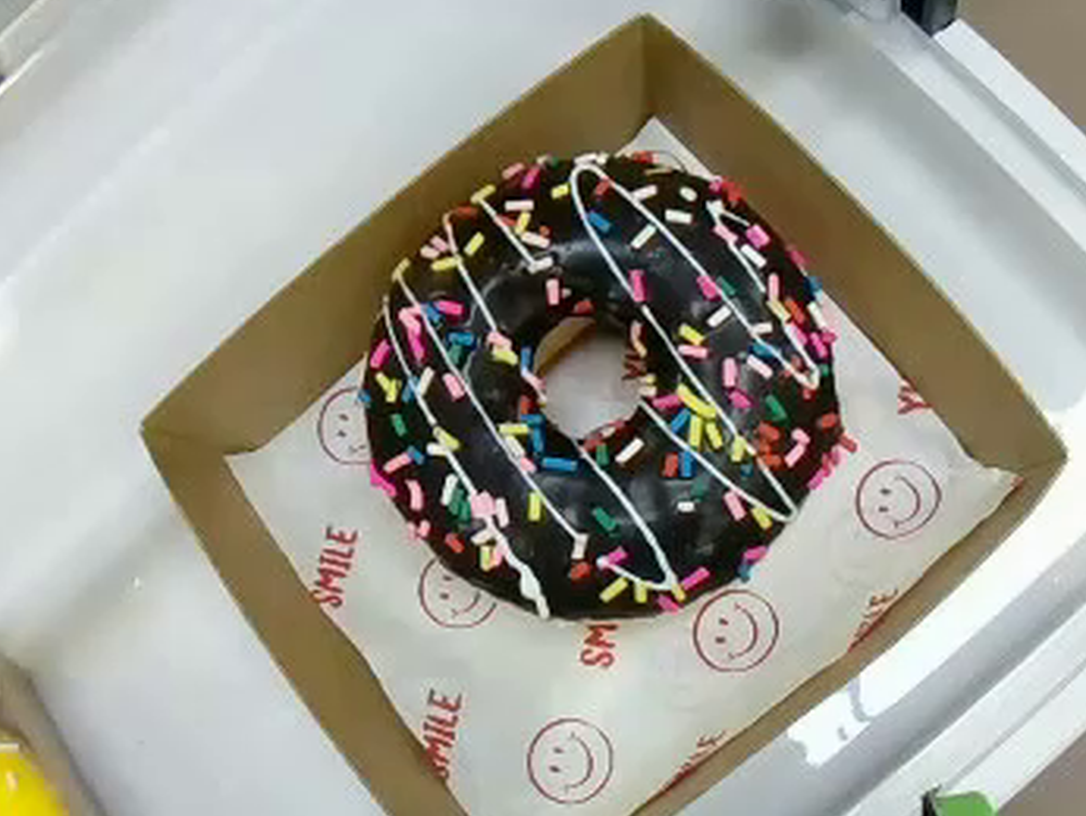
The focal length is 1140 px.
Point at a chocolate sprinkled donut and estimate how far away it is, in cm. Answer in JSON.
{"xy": [623, 522], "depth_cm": 20.7}
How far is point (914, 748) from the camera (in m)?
0.214
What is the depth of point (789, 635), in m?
0.223
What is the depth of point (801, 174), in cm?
22.2
